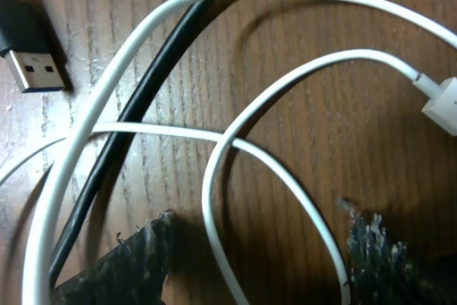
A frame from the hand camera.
1. In the camera's view, which way, left or right, should the black plastic USB plug be pushed to move it toward the gripper?
[A] right
[B] left
A
2. If this image were spun half a turn, would the gripper appear right of the black plastic USB plug?
[A] yes
[B] no
B
